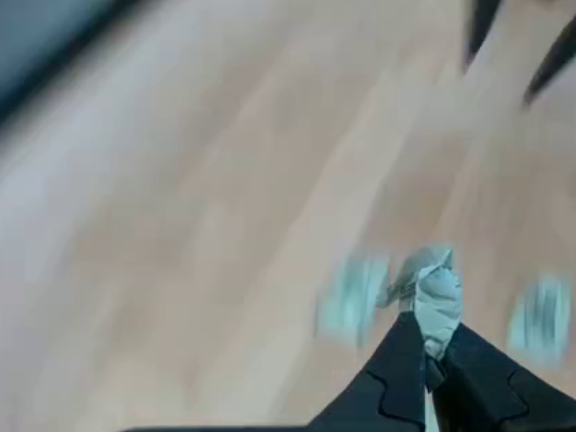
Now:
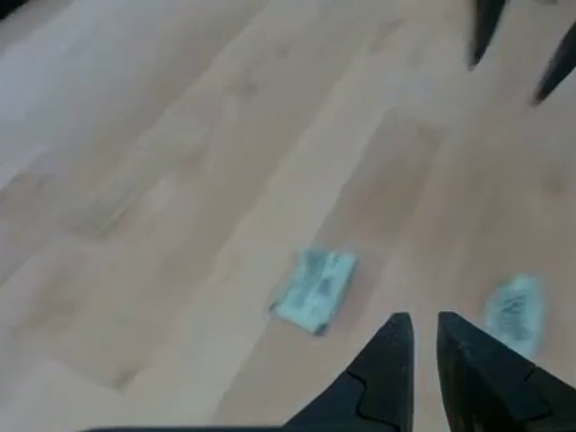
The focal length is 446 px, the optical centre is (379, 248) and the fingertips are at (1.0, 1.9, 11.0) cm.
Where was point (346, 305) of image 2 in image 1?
[381, 312]
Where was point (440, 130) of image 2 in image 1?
[464, 141]
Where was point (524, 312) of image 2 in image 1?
[552, 311]
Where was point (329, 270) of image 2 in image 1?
[365, 282]
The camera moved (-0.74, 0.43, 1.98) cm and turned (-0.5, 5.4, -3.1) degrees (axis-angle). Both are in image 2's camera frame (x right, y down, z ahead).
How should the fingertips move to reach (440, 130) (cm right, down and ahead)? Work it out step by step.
Same point in image 1: (464, 141)
Lens distortion: small
Without the rotation = (464, 141) rotated by (0.5, -5.4, 3.1) degrees = (427, 142)
Parallax in x = 427 - 440 = -13 px
Pixels from centre = 427 - 379 = 48 px
Depth = (focal length * move right - pixels from centre * move ahead) / parallax = (446 * (-0.74) - 48 * 1.98) / (-13) = (-330.04 - 95.04) / (-13) = -425.08 / (-13) = 32.7 cm
Right of the camera = (x - centre x) * depth / focal length = (440 - 379) * 32.7 / 446 = 4.5 cm
Down from the camera = (y - centre y) * depth / focal length = (130 - 248) * 32.7 / 446 = -8.7 cm
From the fingertips = (right, down, depth) - fingertips = (4.5, -8.7, 32.7) - (1.0, 1.9, 11.0) = (3.5, -10.6, 21.7) cm
Is that point where the fingertips would close? no
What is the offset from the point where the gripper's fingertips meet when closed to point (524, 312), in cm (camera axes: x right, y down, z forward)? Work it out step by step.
Same point in image 1: (552, 311)
Lens distortion: small
Without the rotation = (552, 311) rotated by (0.5, -5.4, 3.1) degrees = (502, 313)
Parallax in x = 502 - 524 = -22 px
Pixels from centre = 502 - 379 = 123 px
Depth = (focal length * move right - pixels from centre * move ahead) / parallax = (446 * (-0.74) - 123 * 1.98) / (-22) = (-330.04 - 243.54) / (-22) = -573.58 / (-22) = 26.1 cm
Right of the camera = (x - centre x) * depth / focal length = (524 - 379) * 26.1 / 446 = 8.5 cm
Down from the camera = (y - centre y) * depth / focal length = (312 - 248) * 26.1 / 446 = 3.7 cm
From the fingertips = (right, down, depth) - fingertips = (8.5, 3.7, 26.1) - (1.0, 1.9, 11.0) = (7.5, 1.8, 15.1) cm
Is that point where the fingertips would close? no
